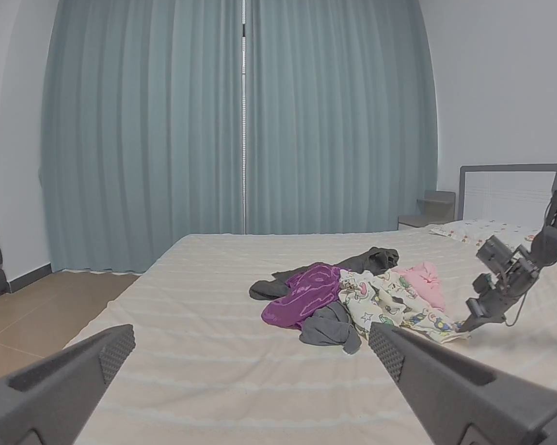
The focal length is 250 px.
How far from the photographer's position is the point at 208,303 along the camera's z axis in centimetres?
66.0

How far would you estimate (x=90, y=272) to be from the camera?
5.656 ft

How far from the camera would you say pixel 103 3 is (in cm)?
128.7

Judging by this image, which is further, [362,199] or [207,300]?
[362,199]

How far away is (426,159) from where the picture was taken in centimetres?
194.9

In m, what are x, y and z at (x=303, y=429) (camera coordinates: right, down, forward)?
(0.042, 0.289, 0.295)

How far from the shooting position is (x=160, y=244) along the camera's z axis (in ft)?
5.622

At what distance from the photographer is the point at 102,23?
132.7 cm

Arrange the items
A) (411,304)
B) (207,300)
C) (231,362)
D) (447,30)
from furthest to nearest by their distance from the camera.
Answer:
(447,30), (207,300), (411,304), (231,362)

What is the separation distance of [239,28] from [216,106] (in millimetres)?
647

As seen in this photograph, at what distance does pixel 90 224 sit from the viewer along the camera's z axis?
5.274ft

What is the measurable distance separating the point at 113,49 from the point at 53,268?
188.2cm

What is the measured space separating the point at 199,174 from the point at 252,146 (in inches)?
16.46

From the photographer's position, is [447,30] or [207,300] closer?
[207,300]

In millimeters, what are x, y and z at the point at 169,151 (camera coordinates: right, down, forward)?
(-756, -494, 1608)

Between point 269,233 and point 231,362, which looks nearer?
point 231,362

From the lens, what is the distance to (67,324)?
1048mm

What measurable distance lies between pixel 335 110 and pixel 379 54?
2.150 ft

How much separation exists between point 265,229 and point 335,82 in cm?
121.5

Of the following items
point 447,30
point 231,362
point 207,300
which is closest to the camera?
point 231,362

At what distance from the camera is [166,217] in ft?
5.535

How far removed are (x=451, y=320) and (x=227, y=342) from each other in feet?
1.757

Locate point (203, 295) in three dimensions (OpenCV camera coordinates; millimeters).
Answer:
(-217, 218, 703)
